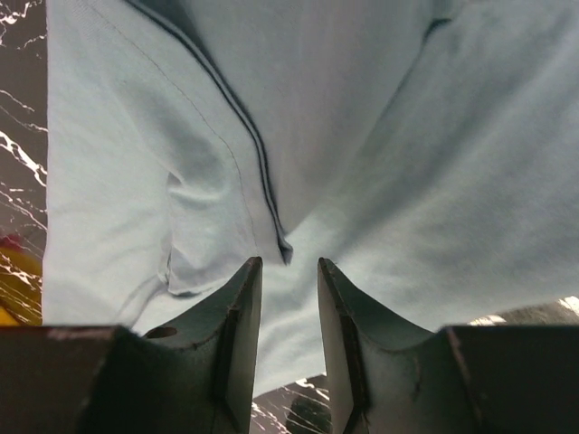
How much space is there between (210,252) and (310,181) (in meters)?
0.082

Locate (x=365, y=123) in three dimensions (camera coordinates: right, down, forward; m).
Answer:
(0.026, -0.036, 0.130)

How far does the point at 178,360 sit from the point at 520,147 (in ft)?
0.420

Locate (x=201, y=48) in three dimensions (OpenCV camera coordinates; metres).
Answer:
(-0.035, -0.065, 0.133)

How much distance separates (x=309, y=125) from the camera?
13.6 centimetres

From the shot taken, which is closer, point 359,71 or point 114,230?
point 359,71

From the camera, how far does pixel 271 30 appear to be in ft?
0.401

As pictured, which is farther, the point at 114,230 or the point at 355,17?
the point at 114,230

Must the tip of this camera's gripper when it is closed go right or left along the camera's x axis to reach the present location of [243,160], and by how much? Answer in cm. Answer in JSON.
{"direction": "left", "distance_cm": 2.1}

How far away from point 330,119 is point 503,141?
60 mm

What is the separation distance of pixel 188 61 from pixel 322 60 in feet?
0.169

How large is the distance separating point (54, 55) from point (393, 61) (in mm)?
156

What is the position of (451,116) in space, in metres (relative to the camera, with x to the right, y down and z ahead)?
(0.055, -0.036, 0.122)

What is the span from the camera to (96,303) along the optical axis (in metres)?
0.355

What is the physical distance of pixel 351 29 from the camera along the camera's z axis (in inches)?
4.29

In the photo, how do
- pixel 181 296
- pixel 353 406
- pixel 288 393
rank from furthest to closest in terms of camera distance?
pixel 288 393 → pixel 181 296 → pixel 353 406

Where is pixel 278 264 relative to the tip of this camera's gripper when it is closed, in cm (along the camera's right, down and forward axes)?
(-0.7, 0.5, 5.2)

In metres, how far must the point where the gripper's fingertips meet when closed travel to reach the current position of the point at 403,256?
0.054

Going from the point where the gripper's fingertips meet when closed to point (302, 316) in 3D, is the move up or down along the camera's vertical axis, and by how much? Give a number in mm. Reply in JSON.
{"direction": "down", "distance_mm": 41}

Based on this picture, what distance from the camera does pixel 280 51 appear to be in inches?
4.97

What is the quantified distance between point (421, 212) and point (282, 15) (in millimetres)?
91

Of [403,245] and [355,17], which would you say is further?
[403,245]

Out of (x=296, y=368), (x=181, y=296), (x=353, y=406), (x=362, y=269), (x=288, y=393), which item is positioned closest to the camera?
(x=353, y=406)

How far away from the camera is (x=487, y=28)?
101 mm

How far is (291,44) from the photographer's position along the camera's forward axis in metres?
0.123

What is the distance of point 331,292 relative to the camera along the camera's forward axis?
0.342 ft

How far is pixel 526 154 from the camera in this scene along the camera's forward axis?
0.400 ft
